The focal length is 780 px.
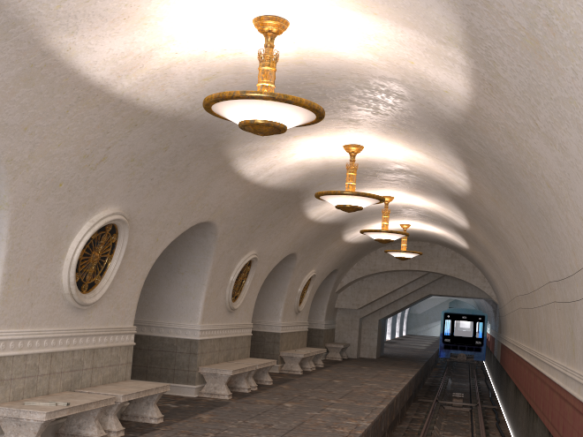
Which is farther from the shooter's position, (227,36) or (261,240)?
(261,240)

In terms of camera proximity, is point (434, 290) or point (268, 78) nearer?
point (268, 78)

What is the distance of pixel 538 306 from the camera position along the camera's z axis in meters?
11.5

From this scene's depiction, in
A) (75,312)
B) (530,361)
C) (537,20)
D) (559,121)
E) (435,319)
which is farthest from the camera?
(435,319)

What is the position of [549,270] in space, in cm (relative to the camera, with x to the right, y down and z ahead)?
(298, 60, 896)

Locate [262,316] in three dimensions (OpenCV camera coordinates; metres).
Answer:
(-0.71, 2.42, 19.27)

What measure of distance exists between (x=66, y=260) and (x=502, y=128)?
15.9 feet

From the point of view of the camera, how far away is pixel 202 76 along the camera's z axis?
25.3 ft

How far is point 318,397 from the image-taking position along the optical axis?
14.4 meters

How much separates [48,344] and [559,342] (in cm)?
592

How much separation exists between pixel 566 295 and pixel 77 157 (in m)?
5.19

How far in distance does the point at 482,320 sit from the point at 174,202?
28.5 m

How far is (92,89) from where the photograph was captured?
7.01 m

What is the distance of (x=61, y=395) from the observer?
862 cm

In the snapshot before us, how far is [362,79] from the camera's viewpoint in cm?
782

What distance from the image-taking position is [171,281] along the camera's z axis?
13.5 m

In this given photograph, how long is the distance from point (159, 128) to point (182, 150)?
0.90 metres

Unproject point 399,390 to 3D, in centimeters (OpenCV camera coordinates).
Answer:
(234, 373, 1676)

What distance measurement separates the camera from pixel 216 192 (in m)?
11.3

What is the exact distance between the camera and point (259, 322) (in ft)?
63.2

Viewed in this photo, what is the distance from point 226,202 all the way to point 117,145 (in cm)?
389

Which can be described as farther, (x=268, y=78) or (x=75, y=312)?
(x=75, y=312)

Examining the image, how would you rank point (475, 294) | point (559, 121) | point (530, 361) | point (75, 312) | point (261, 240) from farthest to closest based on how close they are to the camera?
1. point (475, 294)
2. point (261, 240)
3. point (530, 361)
4. point (75, 312)
5. point (559, 121)
